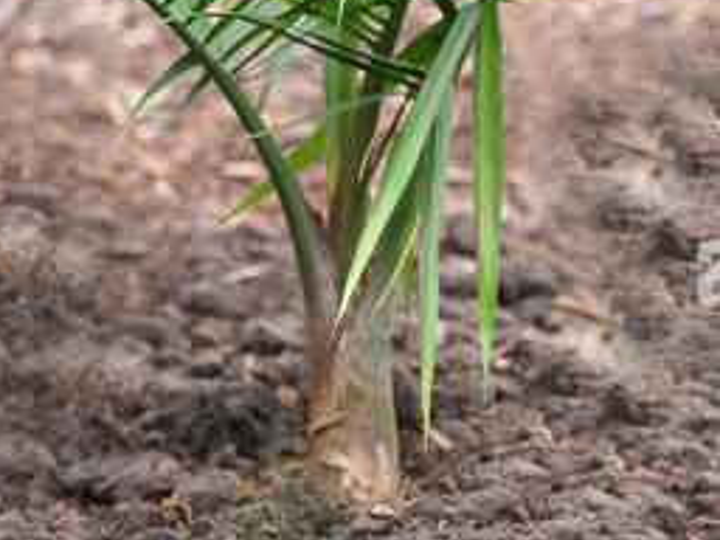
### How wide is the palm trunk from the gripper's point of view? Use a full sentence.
The width across the palm trunk works out to 0.05m.

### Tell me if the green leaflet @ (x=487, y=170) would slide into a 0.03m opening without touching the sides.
Yes.

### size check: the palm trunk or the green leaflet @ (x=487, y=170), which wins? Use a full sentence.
Between the palm trunk and the green leaflet @ (x=487, y=170), the physically larger object is the green leaflet.

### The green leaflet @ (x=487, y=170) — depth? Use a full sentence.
The camera is separated from the green leaflet @ (x=487, y=170) by 1.37m.

